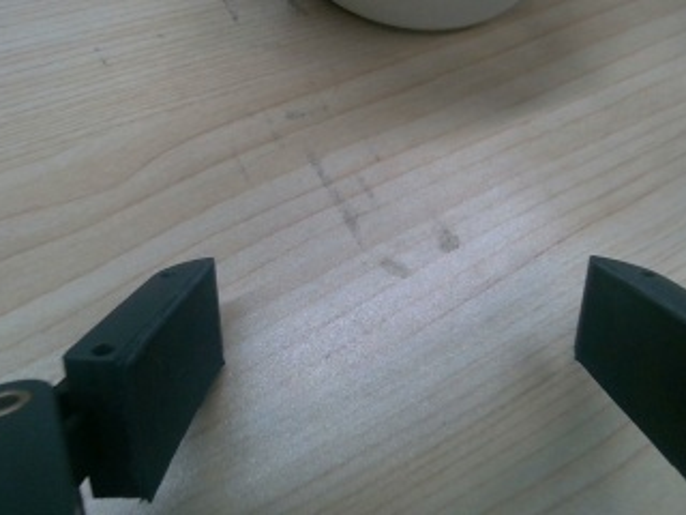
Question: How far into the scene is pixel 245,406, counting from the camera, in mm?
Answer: Close to 107 mm.

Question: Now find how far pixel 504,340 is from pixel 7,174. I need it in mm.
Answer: Best guess: 140 mm.

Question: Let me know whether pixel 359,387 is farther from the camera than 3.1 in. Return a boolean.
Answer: True

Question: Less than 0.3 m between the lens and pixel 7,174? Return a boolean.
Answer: True

